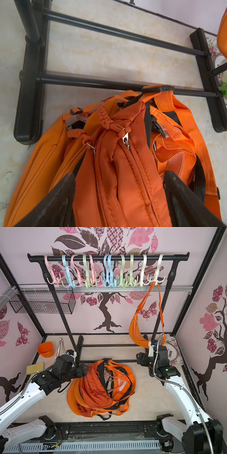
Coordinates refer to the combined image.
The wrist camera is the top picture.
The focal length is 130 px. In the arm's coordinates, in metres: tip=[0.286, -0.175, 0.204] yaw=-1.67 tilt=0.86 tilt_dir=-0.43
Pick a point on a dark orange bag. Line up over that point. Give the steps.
Dark orange bag: at (123, 167)
Going straight down, the gripper lands at: (100, 172)
Gap right in the image ≈ 0.024 m
Gap up in the image ≈ 0.004 m
Image right, in the arm's axes = (cos(yaw), sin(yaw)) = (cos(-1.67), sin(-1.67)) = (-0.099, -0.995)
Image up, in the arm's axes = (-sin(yaw), cos(yaw)) = (0.995, -0.099)
Move = gap right × image right + gap up × image up = 0.024 × (-0.099, -0.995) + 0.004 × (0.995, -0.099) = (0.002, -0.024) m
Target = tip + move = (0.286, -0.175) + (0.002, -0.024) = (0.288, -0.199) m
Distance to move = √(0.002² + (-0.024)²) = 0.024 m
Lined up already (within 0.02 m)? 0.024 ≥ 0.02, so no
